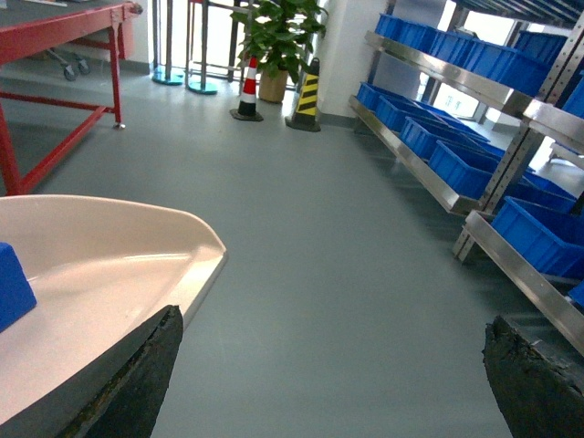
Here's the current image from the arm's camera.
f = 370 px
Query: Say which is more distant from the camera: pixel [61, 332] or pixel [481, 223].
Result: Pixel [481, 223].
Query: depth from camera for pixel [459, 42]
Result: 206.8 cm.
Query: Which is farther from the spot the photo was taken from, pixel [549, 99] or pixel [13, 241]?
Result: Pixel [549, 99].
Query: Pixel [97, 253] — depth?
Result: 27.2 cm.
